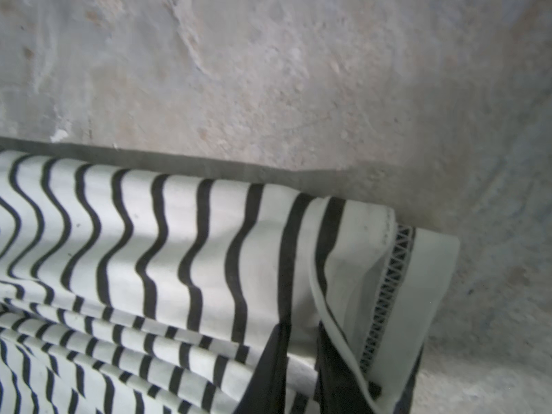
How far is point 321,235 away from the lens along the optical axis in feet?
0.246

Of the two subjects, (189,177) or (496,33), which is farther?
(189,177)

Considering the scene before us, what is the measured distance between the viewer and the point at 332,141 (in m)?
0.078

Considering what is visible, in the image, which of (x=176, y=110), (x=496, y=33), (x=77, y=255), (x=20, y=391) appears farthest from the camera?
(x=20, y=391)

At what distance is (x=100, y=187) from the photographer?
101 millimetres

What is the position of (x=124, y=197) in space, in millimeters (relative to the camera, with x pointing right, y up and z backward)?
(-61, 4, -99)

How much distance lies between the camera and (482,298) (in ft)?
0.245

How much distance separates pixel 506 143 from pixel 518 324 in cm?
5.8

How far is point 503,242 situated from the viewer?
0.226 ft

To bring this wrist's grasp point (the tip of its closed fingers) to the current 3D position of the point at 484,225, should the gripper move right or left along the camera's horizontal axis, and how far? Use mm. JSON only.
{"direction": "right", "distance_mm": 58}

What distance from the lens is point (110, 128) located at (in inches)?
4.15

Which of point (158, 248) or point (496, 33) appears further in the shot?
point (158, 248)

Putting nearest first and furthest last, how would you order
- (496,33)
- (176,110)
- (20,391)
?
(496,33) → (176,110) → (20,391)

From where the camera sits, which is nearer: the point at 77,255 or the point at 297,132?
the point at 297,132

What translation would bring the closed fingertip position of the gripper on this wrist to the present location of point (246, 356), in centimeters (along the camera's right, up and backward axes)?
(-2.1, -0.9, -0.5)

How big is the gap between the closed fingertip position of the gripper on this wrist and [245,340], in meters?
0.021

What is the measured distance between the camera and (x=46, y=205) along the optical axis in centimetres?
11.3

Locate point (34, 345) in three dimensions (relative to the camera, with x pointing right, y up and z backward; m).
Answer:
(-0.137, -0.073, -0.145)

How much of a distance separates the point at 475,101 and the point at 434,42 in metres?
0.020

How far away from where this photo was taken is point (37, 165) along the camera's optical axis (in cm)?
10.8

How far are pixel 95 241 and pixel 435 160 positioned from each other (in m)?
0.140

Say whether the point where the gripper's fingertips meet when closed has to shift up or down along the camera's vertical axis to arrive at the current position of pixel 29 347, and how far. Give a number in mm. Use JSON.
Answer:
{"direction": "down", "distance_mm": 25}

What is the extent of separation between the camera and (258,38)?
0.078 meters

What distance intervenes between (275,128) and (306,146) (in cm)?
1.2

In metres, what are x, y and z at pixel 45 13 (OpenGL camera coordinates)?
(-0.093, 0.073, -0.102)

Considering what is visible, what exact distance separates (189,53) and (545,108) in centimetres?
11.3
